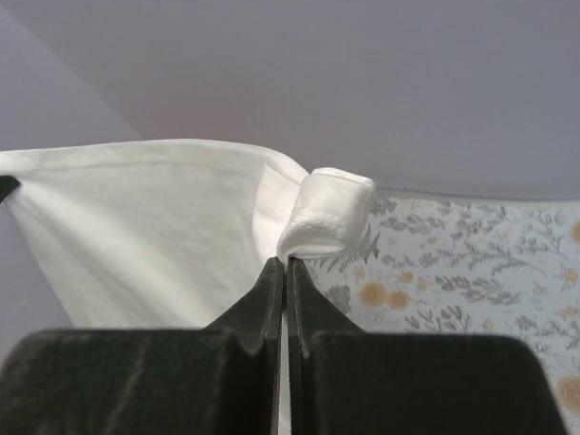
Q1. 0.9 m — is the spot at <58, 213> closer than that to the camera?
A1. yep

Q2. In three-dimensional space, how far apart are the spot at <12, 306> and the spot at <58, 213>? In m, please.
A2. ~0.551 m

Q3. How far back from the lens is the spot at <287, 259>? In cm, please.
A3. I'd say 13.8 cm.

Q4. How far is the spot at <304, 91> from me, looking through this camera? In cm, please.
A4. Roughly 56.4 cm from the viewpoint.

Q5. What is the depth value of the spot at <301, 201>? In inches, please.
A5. The camera is 5.6 in from the spot at <301, 201>.

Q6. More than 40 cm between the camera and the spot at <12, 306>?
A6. yep

